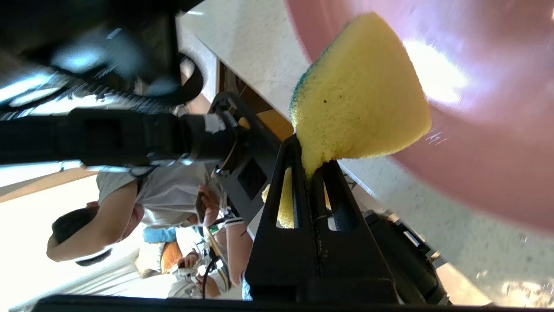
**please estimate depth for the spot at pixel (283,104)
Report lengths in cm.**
Approximately 37.0 cm.

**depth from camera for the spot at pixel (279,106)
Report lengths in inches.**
14.8 in or so.

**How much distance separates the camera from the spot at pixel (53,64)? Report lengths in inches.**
Looks like 5.1 in.

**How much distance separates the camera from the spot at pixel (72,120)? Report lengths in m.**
It's about 0.319 m away.

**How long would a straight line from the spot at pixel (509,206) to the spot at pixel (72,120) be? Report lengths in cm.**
approx 42.0 cm

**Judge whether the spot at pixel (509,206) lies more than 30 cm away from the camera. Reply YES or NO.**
NO

